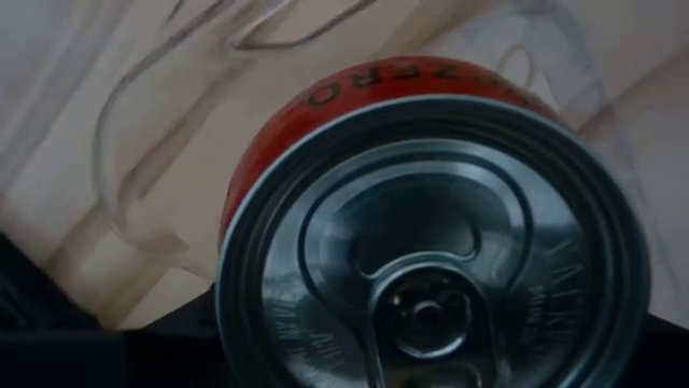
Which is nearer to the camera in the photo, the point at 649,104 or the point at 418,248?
the point at 418,248

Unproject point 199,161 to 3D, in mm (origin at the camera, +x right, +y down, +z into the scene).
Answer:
(-85, -21, 200)

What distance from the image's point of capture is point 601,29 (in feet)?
0.505

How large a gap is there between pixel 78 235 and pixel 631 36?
1.068ft

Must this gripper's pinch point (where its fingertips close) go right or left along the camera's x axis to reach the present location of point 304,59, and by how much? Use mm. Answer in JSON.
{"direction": "left", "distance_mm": 32}

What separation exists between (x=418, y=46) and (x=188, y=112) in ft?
0.420

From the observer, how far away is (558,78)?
161mm

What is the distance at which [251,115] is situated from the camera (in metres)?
0.189

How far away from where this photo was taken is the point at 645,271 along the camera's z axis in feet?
0.172

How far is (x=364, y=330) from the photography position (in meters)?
0.057

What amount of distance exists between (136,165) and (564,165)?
22.3cm

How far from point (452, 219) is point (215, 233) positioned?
182 millimetres

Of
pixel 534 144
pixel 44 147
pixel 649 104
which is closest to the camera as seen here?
pixel 534 144

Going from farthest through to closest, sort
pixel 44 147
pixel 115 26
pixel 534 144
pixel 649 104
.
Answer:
pixel 44 147, pixel 115 26, pixel 649 104, pixel 534 144

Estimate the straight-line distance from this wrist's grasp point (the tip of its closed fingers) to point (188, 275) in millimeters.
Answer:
158

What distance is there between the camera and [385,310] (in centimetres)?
5.6

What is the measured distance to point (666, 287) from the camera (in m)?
0.175

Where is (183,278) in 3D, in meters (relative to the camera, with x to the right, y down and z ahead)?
(-0.104, 0.052, 0.221)

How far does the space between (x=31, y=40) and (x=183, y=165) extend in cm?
11.2

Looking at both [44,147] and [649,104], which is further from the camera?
[44,147]

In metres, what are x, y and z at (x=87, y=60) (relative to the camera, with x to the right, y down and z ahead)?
(-0.148, -0.078, 0.197)

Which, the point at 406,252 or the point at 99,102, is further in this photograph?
the point at 99,102

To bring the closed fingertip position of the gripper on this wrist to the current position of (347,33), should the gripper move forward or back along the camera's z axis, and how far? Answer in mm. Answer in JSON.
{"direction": "forward", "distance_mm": 62}

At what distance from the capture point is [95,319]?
0.240m

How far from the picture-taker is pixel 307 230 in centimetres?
5.7

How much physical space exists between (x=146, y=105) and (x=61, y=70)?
0.056 m

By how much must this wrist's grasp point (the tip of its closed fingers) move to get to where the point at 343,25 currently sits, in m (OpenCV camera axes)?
(-0.012, -0.104, 0.061)
